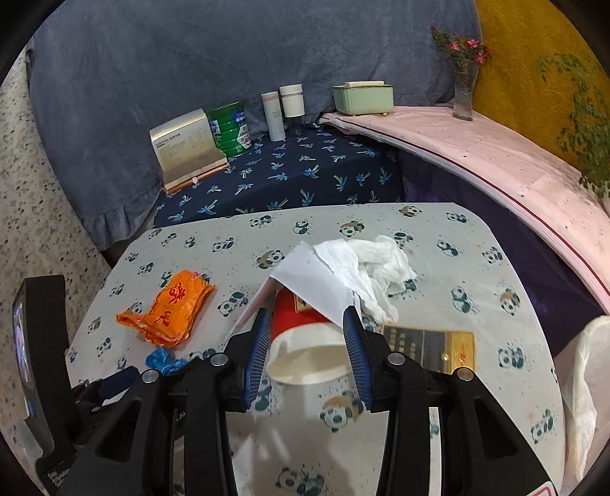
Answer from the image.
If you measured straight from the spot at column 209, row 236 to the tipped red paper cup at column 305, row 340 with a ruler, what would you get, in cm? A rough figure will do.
28

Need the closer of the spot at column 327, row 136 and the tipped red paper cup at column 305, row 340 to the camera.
tipped red paper cup at column 305, row 340

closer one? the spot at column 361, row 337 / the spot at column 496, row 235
spot at column 361, row 337

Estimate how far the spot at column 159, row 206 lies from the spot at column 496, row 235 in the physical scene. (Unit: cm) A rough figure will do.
91

